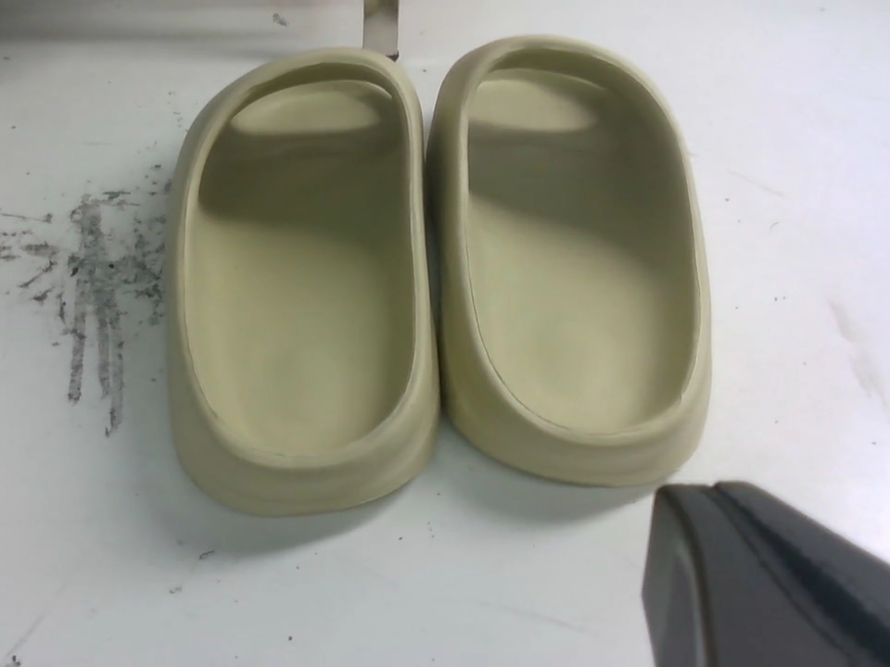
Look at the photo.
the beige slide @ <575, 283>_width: 9.6 cm.
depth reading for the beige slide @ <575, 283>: 31.0 cm.
